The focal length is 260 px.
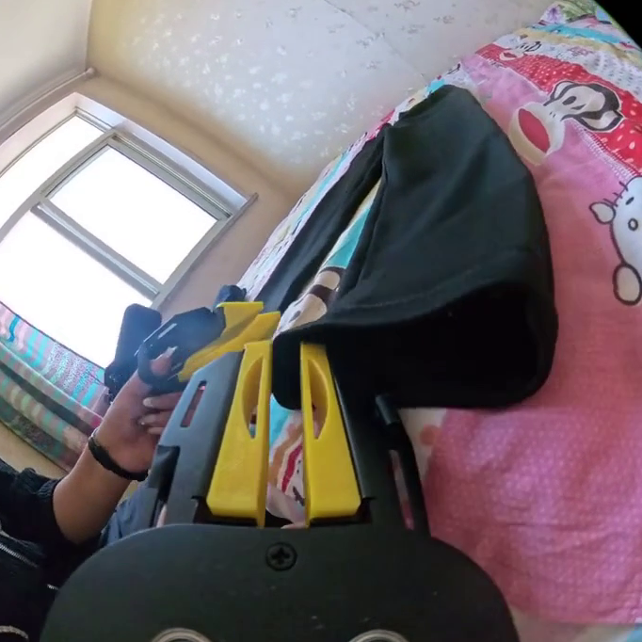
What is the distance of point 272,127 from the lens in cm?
163.5

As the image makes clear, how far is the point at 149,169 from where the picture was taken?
1.675m

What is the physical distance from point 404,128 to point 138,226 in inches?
74.37

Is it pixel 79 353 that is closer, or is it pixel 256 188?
pixel 79 353

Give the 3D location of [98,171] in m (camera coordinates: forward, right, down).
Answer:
(1.437, -1.689, -1.273)

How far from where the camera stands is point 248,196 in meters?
1.915

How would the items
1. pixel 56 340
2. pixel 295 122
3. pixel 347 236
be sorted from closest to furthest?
pixel 347 236 < pixel 56 340 < pixel 295 122

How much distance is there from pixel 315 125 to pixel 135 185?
4.710 ft

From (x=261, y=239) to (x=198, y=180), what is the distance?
766 millimetres

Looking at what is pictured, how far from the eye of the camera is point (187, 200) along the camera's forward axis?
6.122ft

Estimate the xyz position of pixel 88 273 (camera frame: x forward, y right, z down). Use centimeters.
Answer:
(132.9, -153.8, -37.6)

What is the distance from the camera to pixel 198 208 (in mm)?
1915

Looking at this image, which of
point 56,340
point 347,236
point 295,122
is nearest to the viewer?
point 347,236

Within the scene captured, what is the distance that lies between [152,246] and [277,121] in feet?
4.174

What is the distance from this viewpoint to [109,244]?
1456 millimetres

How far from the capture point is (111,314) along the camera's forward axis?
1388 millimetres

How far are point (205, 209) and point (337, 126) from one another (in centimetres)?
119.0

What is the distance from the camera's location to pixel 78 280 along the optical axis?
127.6cm

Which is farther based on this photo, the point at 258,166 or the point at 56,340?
the point at 258,166

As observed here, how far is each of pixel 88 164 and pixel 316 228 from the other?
2.224 meters

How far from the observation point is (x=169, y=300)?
1.493 m

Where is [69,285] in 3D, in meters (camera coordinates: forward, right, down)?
(1.227, -1.635, -0.294)
